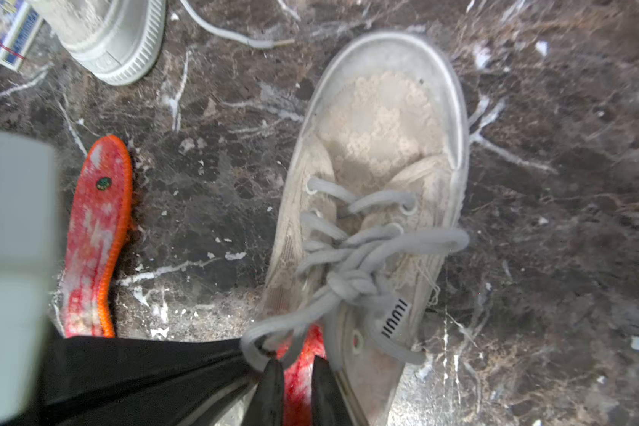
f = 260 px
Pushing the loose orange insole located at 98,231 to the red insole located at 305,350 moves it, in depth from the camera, closer
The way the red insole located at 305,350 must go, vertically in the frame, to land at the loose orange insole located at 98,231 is up.
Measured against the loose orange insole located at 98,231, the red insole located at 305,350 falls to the right in the image.
